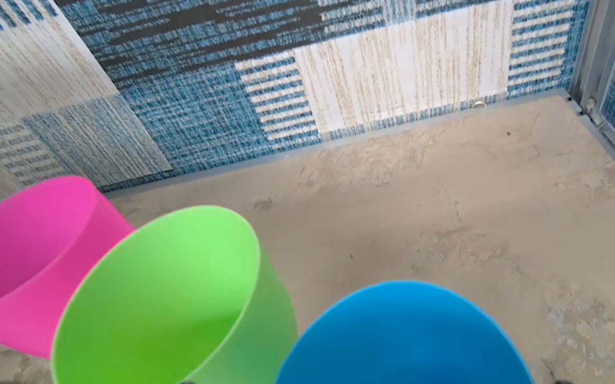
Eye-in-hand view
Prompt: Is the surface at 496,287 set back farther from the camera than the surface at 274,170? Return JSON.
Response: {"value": false}

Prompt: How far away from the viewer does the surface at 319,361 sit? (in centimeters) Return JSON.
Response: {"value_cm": 12.1}

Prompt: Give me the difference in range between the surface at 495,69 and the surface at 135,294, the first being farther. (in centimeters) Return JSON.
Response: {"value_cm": 23.0}

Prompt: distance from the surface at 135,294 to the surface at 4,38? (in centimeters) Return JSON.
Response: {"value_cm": 39.1}

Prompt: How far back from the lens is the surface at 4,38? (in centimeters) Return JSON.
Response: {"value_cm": 44.2}

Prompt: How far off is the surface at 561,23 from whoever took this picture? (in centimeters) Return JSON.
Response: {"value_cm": 37.5}

